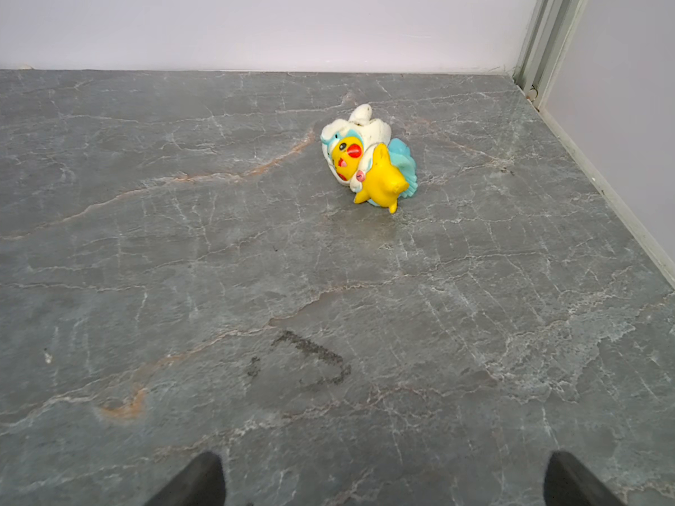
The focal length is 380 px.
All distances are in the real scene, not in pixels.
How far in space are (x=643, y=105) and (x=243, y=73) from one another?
0.355 meters

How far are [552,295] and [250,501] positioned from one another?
0.186 metres

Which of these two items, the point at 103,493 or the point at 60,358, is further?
the point at 60,358

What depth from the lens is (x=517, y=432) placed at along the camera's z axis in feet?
0.533

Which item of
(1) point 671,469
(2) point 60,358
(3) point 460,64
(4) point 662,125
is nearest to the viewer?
(1) point 671,469

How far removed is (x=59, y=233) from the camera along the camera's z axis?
0.244 meters

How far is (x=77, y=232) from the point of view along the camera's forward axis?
244mm

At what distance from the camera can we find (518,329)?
7.72 inches

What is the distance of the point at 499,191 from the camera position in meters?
0.271

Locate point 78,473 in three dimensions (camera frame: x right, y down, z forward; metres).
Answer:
(-0.100, 0.081, 0.160)

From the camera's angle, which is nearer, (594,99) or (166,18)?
(594,99)

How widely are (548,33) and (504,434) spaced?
0.399 meters

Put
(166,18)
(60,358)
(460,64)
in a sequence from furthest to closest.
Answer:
(460,64) → (166,18) → (60,358)

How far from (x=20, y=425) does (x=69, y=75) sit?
12.00 inches

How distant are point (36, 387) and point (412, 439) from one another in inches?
6.59

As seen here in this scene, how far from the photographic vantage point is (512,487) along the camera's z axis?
0.149 m

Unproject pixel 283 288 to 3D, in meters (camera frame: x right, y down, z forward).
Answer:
(-0.028, 0.019, 0.217)

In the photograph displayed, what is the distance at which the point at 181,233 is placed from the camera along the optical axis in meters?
0.244

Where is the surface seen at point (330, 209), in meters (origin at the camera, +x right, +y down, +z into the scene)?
(-0.003, -0.027, 0.258)

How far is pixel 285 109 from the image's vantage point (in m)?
0.337

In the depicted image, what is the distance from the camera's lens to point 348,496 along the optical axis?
0.150 meters

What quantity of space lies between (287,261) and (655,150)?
29.8 centimetres
